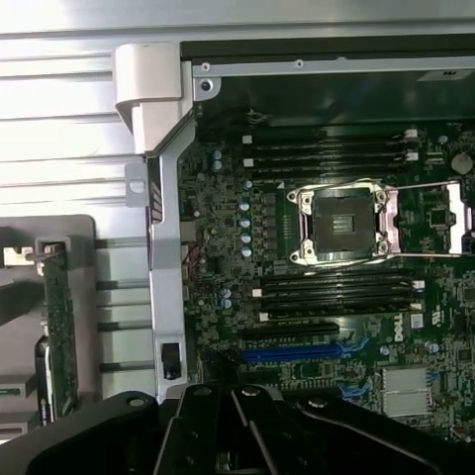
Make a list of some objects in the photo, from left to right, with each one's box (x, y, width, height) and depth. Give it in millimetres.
green circuit board card: [43, 243, 35, 178], 310 mm
blue plastic connector: [241, 338, 127, 26], 359 mm

